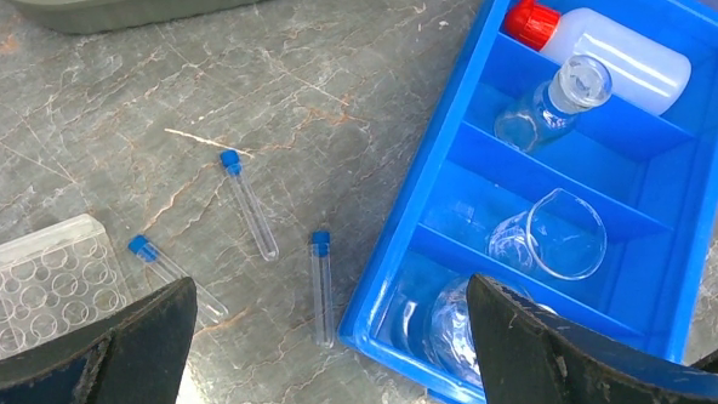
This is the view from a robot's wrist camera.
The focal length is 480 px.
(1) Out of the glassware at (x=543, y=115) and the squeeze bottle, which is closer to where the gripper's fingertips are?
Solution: the glassware
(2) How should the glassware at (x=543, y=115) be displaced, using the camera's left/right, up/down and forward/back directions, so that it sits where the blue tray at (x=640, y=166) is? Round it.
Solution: right by 11 cm, down by 3 cm and forward by 6 cm
